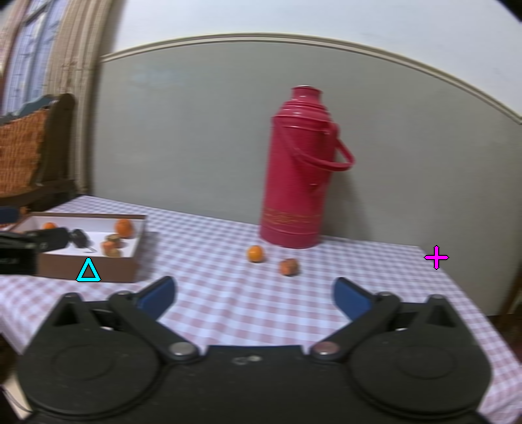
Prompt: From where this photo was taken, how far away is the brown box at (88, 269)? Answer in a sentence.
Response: The z-distance from the camera to the brown box at (88, 269) is 0.307 metres.

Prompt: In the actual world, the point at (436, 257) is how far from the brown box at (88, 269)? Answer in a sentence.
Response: As the crow flies, the point at (436, 257) to the brown box at (88, 269) is 0.900 metres.

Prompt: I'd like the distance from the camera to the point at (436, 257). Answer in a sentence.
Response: The distance between the camera and the point at (436, 257) comes out to 0.621 metres.

